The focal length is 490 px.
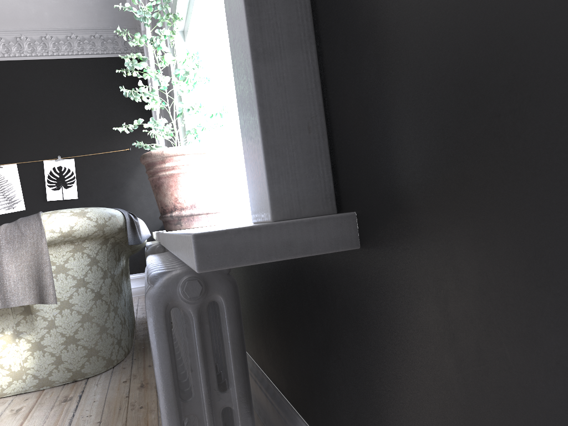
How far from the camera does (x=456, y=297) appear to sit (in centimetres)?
63

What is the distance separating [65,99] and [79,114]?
27 centimetres

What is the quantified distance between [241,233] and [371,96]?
0.31 metres

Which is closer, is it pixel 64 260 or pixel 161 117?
pixel 64 260

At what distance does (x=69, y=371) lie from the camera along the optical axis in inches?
127

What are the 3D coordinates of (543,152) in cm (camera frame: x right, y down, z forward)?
(25, -7, 47)

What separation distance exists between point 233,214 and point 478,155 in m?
2.12

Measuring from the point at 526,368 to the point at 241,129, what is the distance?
75 centimetres

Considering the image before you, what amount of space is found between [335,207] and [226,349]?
0.58m

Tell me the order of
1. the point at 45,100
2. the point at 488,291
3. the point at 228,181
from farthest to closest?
the point at 45,100 > the point at 228,181 > the point at 488,291

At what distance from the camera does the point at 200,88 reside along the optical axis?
8.17 ft

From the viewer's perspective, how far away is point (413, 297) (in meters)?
0.73

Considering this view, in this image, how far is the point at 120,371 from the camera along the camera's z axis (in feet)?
11.0

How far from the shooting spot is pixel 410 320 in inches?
29.5

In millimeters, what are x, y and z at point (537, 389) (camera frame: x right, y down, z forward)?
(263, 173, 512)

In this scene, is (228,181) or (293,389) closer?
(293,389)

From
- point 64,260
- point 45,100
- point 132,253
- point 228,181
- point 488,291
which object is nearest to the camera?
point 488,291

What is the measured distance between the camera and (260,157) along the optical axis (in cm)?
95

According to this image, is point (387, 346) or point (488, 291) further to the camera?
point (387, 346)

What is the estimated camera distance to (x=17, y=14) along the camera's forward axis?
6323 millimetres

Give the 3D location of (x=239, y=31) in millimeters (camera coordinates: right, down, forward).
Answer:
(-87, -380, 975)

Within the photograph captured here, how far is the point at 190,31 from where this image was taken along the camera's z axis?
2327 millimetres

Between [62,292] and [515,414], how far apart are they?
317 cm
